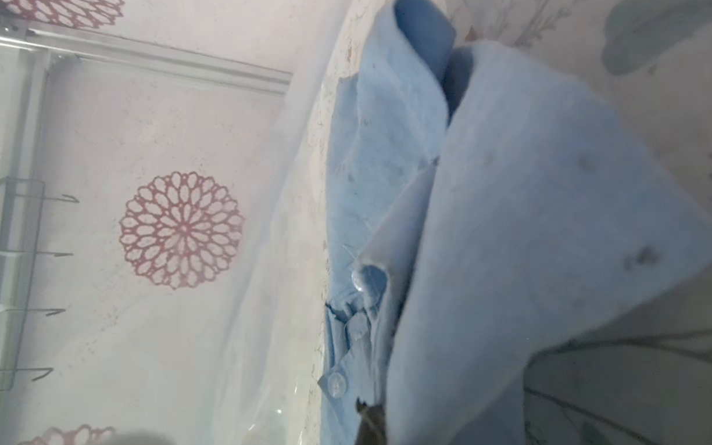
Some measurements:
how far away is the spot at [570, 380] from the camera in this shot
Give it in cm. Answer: 10 centimeters
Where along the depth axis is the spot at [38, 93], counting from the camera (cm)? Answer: 58 centimeters
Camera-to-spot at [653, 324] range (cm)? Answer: 8 centimeters
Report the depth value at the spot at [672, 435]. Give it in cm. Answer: 8 centimeters
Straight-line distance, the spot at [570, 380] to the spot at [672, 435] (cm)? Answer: 3 centimeters
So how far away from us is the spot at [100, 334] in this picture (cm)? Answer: 60 centimeters
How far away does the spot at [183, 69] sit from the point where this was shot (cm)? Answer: 64 centimeters
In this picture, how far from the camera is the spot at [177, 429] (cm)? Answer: 62 centimeters
